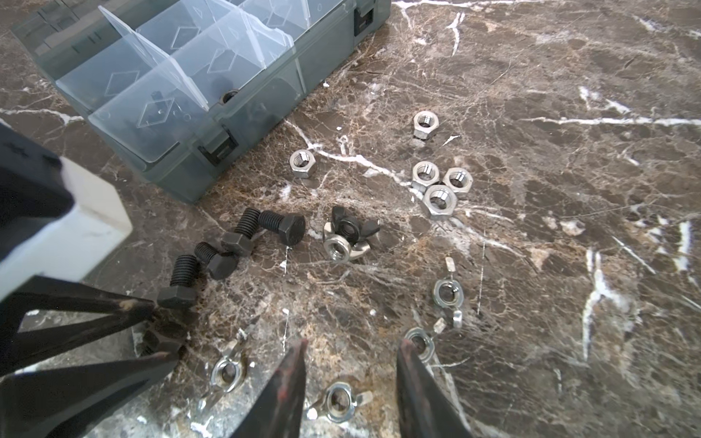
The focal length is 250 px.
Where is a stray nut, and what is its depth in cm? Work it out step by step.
Position in the image: (303, 161)
Edge pixels: (302, 149), (302, 178)
Size in the image = 178 - 149 = 29 px
Physical size ~ 2.4 cm
Distance from the camera = focal length * physical size / size in the image = 250 * 2.4 / 29 = 20.7 cm
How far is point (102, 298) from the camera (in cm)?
14.6
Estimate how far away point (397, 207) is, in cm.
19.8
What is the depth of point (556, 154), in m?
0.206
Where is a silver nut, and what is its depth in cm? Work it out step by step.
Position in the image: (427, 123)
Edge pixels: (426, 110), (426, 139)
Size in the image = 139 - 110 = 29 px
Physical size ~ 2.6 cm
Distance from the camera = focal length * physical size / size in the image = 250 * 2.6 / 29 = 22.4 cm
